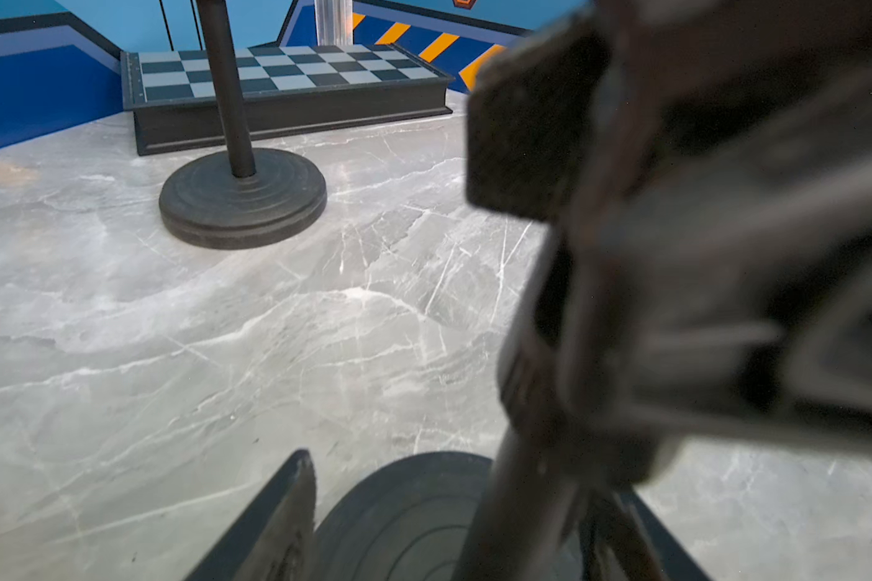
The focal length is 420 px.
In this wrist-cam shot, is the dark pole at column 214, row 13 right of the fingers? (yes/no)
No.
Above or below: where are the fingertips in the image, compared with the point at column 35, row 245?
Below.
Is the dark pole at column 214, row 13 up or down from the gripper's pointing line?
Up.
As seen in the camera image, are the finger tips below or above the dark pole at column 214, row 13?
Below.
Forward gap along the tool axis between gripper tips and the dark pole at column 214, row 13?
Approx. 21.4 centimeters.
